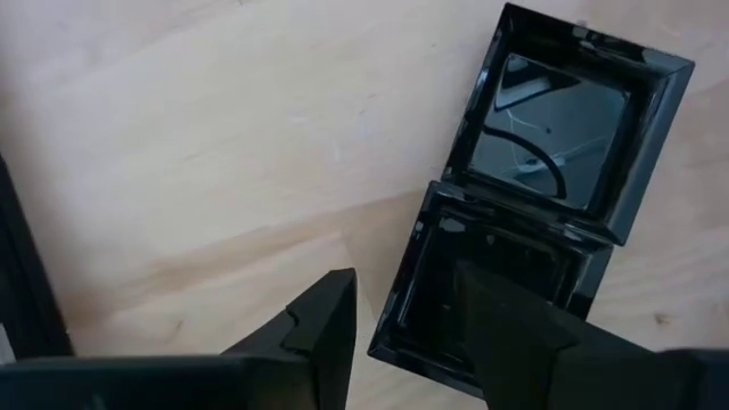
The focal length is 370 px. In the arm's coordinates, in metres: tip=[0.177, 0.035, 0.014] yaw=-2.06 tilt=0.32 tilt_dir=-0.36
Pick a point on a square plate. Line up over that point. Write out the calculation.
Square plate: at (439, 273)
Spot straight below the gripper: (399, 261)
Gap right in the picture ≈ 0.015 m
Gap up in the picture ≈ -0.005 m
Picture right, in the arm's axes = (cos(yaw), sin(yaw)) = (cos(-2.06), sin(-2.06)) = (-0.470, -0.883)
Picture up, in the arm's axes = (-sin(yaw), cos(yaw)) = (0.883, -0.470)
Move = gap right · picture right + gap up · picture up = 0.015 · (-0.470, -0.883) + (-0.005) · (0.883, -0.470) = (-0.011, -0.011) m
Target = tip + move = (0.177, 0.035) + (-0.011, -0.011) = (0.166, 0.024) m
Length of the move = √((-0.011)² + (-0.011)²) = 0.016 m
Already lined up (within 0.02 m)? 0.016 < 0.02, so yes
